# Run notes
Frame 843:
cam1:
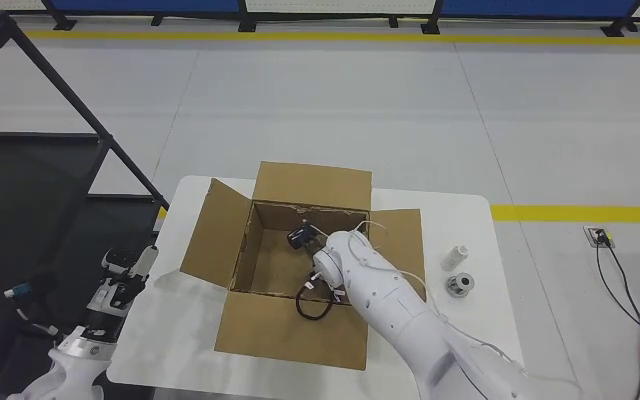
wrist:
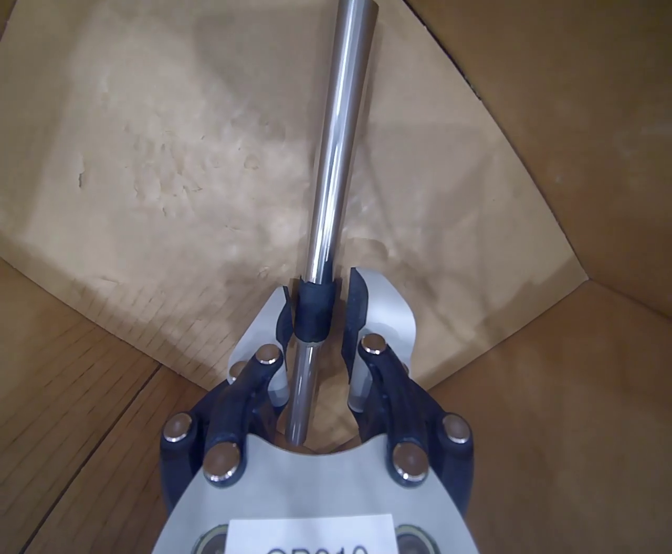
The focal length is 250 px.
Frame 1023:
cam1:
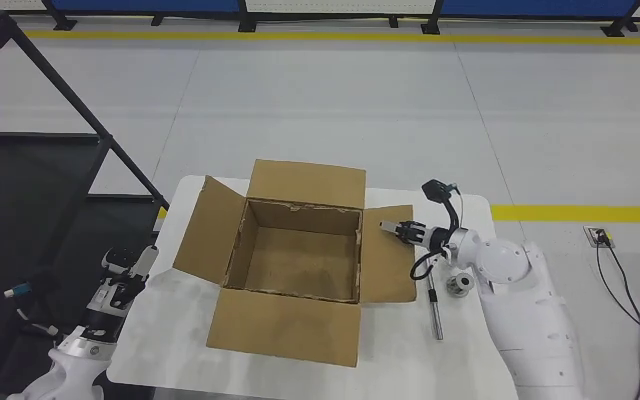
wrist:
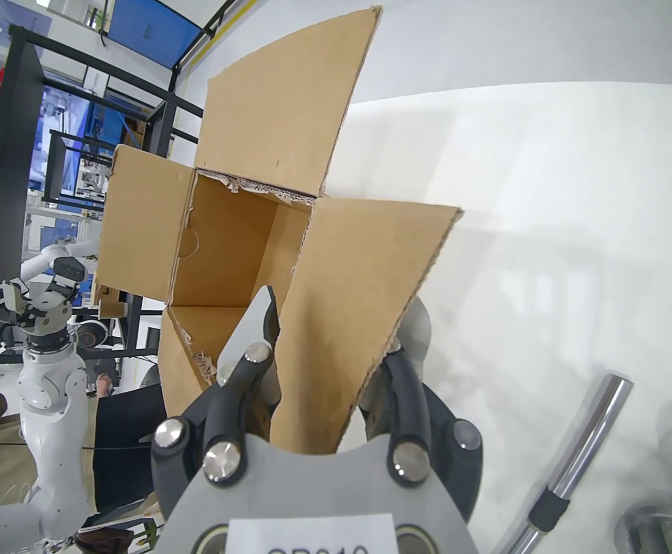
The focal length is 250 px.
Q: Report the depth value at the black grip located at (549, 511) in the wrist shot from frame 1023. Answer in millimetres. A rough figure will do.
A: 179 millimetres
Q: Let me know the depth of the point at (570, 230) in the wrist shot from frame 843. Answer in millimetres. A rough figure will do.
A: 122 millimetres
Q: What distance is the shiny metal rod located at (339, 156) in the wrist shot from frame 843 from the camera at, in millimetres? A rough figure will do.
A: 104 millimetres
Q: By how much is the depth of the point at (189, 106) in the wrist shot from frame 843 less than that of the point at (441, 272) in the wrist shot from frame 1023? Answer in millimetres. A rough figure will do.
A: 164 millimetres
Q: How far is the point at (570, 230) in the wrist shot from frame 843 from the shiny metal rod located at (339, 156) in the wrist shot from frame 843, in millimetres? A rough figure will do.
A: 123 millimetres
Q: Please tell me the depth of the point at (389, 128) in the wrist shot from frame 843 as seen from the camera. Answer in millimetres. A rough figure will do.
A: 107 millimetres
